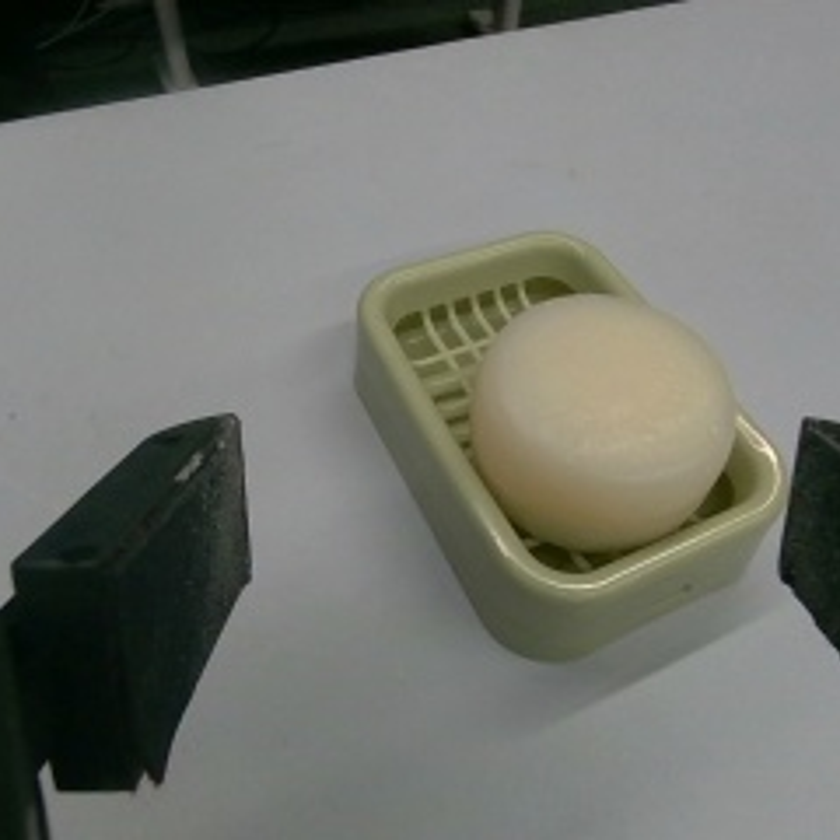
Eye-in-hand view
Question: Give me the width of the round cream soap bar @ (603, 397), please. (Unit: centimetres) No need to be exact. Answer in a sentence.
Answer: For the round cream soap bar @ (603, 397), the width is 6cm.

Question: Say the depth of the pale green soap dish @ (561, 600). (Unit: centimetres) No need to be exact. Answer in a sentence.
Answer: The camera sees the pale green soap dish @ (561, 600) at a depth of 17cm.

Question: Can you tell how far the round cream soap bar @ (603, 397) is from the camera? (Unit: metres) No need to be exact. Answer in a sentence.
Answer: The estimated depth of the round cream soap bar @ (603, 397) from the camera is 0.18m.

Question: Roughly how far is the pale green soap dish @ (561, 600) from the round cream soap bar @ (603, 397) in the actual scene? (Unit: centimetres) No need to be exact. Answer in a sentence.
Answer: Going straight from the pale green soap dish @ (561, 600) to the round cream soap bar @ (603, 397) covers 5cm.

